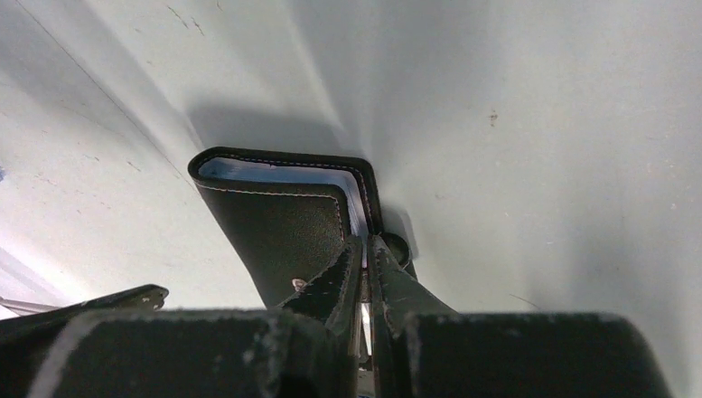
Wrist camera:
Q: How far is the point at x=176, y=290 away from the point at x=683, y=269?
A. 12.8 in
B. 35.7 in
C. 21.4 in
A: A
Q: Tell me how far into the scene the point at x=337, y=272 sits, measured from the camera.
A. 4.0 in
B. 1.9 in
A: A
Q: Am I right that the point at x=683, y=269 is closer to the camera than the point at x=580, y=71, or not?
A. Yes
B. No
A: B
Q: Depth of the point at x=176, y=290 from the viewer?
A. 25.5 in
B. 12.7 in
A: B
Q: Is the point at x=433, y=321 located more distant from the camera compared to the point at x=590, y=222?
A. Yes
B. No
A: B
